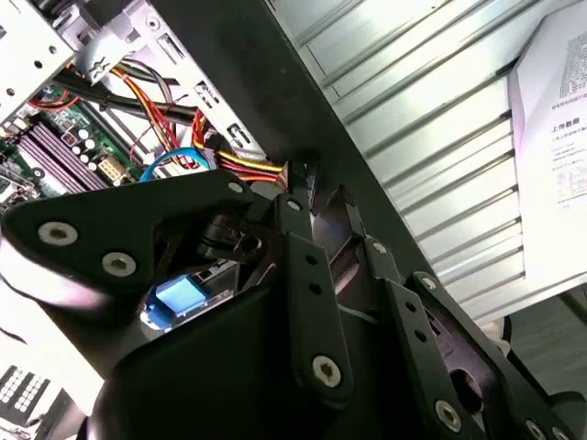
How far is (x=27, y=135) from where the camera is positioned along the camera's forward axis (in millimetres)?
316

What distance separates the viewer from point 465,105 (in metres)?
0.330

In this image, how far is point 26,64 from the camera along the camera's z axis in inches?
6.13

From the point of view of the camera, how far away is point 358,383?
7.4 cm

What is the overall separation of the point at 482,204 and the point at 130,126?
363mm

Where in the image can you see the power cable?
[243,160]

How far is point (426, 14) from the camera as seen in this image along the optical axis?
0.289 meters

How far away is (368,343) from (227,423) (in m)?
0.040

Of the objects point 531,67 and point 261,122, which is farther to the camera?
point 531,67

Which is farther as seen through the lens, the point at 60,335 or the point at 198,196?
the point at 198,196

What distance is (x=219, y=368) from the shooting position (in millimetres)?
64

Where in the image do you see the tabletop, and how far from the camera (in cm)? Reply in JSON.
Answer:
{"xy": [413, 101], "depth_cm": 32.8}

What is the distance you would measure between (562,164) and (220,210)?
387 mm

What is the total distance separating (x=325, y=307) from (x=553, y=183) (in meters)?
0.394

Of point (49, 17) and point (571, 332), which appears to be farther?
point (571, 332)

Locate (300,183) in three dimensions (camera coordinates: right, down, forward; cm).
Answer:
(0.3, -1.3, 14.1)

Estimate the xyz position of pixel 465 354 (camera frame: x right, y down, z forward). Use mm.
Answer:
(48, 38, 100)

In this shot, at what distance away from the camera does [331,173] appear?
17.3cm

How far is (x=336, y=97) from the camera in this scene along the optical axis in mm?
324
